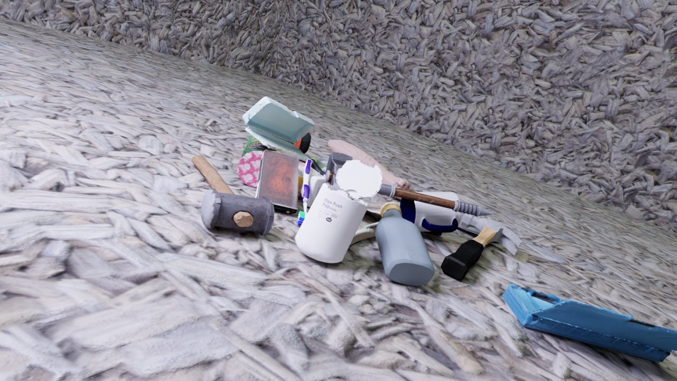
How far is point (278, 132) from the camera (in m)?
0.93
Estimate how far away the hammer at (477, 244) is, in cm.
92.7
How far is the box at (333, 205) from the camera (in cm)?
71.5
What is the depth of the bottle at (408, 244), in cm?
75.8
